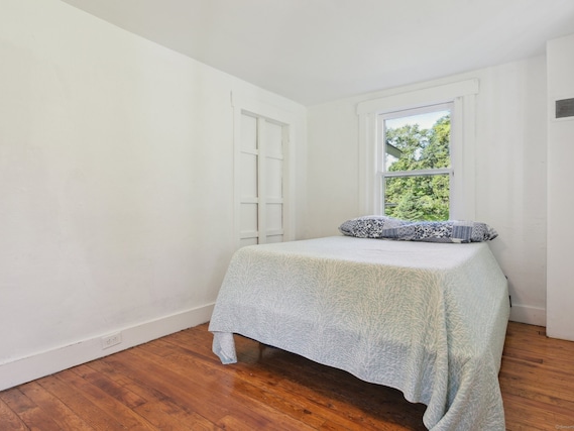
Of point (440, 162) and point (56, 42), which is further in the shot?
point (440, 162)

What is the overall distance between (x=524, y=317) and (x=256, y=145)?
2923 mm

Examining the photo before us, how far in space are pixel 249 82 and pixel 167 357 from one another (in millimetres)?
2555

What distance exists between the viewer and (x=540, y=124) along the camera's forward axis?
2.75 meters

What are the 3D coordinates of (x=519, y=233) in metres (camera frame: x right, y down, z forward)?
(1.98, 0.15, 2.86)

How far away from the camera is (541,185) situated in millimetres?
2750

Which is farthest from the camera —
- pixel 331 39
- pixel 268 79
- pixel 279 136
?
pixel 279 136

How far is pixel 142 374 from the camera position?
1.97m

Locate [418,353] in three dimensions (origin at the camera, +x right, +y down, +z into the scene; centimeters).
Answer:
(54, 57, 137)

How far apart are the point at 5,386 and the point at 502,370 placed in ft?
9.24

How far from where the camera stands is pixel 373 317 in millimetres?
1543

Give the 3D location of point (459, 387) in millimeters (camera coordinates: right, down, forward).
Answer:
(651, 647, 1264)

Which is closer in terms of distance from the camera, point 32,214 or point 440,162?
point 32,214

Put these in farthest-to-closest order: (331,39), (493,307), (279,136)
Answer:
(279,136)
(331,39)
(493,307)

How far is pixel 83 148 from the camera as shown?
2.14m

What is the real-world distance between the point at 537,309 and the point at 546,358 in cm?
79

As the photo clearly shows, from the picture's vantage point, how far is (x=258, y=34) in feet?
7.96

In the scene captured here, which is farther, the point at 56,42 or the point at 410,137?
the point at 410,137

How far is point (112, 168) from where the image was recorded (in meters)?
2.29

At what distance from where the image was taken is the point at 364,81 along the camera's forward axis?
10.8 ft

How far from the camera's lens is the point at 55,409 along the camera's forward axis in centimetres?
163

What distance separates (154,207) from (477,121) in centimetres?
288

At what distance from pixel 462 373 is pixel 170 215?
7.22ft
